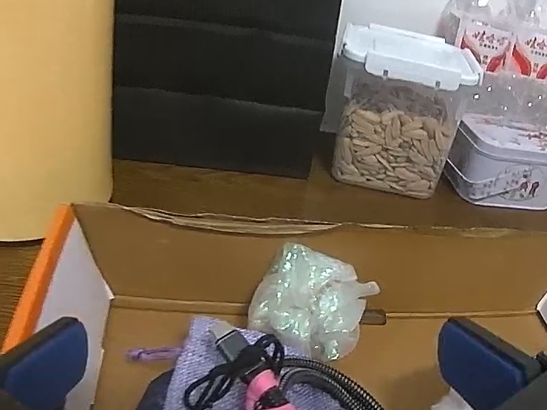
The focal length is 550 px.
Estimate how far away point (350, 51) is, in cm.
42.9
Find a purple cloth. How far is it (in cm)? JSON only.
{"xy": [194, 350], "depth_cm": 23.1}
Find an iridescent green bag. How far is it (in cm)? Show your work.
Location: (304, 293)
Opposite edges: (261, 280), (360, 323)
Size in the image = √((360 - 261)² + (323 - 280)²) = 108 px
True size ≈ 5.6 cm
Distance = focal length × true size / size in the image = 550 × 5.6 / 108 = 28.5 cm
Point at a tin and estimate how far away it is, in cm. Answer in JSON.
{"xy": [504, 157], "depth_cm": 46.7}
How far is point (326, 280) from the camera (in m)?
0.274
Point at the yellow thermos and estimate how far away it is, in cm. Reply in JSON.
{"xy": [24, 46], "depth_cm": 29.6}
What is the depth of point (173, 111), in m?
0.462
